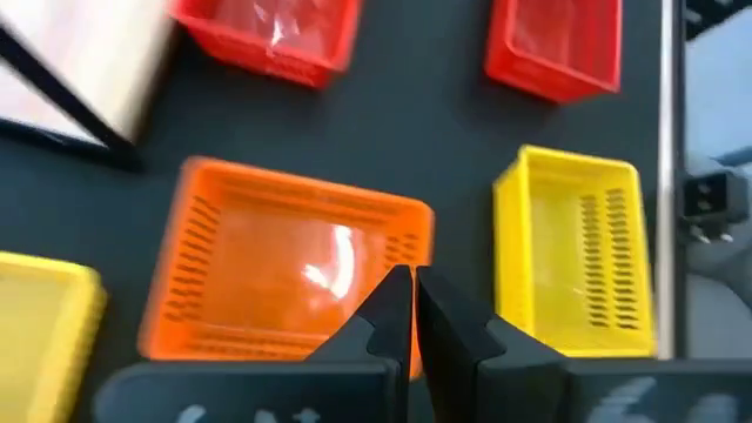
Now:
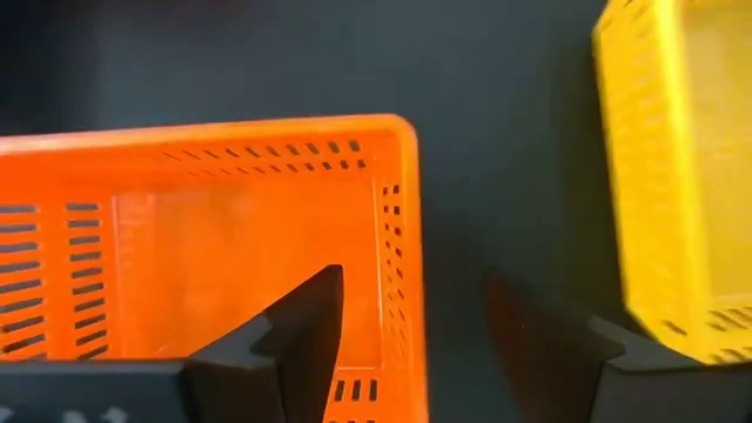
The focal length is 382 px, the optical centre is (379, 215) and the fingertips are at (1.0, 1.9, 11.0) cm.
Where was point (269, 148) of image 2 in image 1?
[349, 202]
